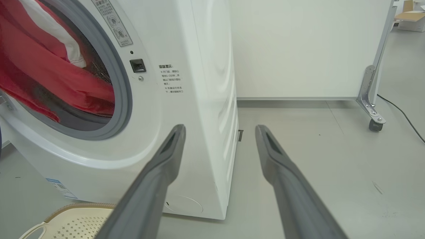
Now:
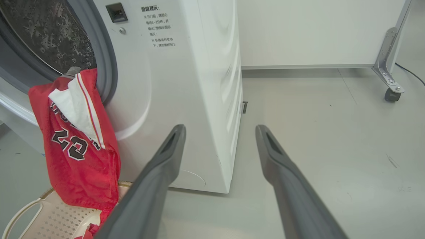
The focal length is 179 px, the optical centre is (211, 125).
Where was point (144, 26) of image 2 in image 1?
[159, 77]
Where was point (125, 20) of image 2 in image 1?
[144, 71]
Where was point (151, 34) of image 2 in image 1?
[164, 83]
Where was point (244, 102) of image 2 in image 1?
[240, 130]
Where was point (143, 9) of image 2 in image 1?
[160, 66]
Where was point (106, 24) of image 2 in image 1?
[128, 73]
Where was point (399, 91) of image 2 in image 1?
[381, 122]
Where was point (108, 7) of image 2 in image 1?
[131, 61]
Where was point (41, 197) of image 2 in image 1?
[45, 221]
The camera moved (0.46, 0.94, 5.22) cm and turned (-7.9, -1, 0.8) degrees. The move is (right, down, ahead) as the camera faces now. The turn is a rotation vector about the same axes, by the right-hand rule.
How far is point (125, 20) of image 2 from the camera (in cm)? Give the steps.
Match in image 1: (144, 71)
Lens distortion: small
Without the rotation = (144, 71) rotated by (7.9, 1, -0.8) degrees = (143, 44)
Shift in y = 44 - 20 = 24 px
Pixels from centre = 44 - 125 = -81 px
Depth = (focal length * move down - pixels from centre * move ahead) / shift = (179 * 0.94 - (-81) * 5.22) / 24 = (168.26 - (-422.82)) / 24 = 591.08 / 24 = 24.6 cm
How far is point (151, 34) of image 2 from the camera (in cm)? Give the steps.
Match in image 1: (164, 83)
Lens distortion: small
Without the rotation = (164, 83) rotated by (7.9, 1, -0.8) degrees = (165, 57)
Shift in y = 57 - 34 = 23 px
Pixels from centre = 57 - 125 = -68 px
Depth = (focal length * move down - pixels from centre * move ahead) / shift = (179 * 0.94 - (-68) * 5.22) / 23 = (168.26 - (-354.96)) / 23 = 523.22 / 23 = 22.7 cm
